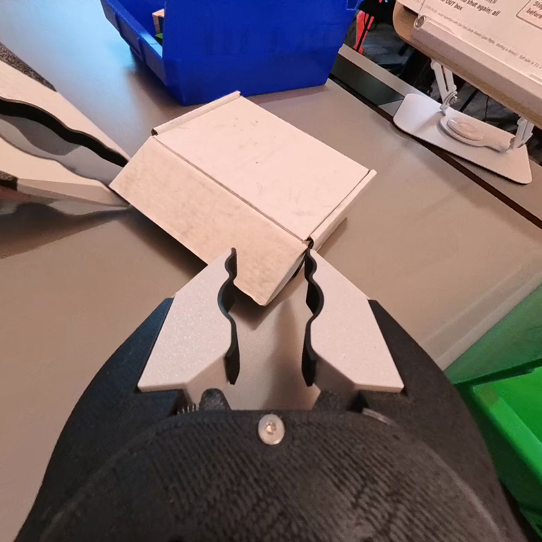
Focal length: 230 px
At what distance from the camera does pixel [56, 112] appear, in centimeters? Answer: approximately 15.7 centimeters
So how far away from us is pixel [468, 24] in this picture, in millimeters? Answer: approximately 267 millimeters
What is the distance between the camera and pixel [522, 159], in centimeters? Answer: approximately 37.3 centimeters
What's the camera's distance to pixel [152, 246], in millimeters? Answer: approximately 187 millimeters
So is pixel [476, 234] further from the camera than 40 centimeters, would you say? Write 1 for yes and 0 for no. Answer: 0
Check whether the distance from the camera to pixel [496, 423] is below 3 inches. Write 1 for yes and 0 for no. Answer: 0
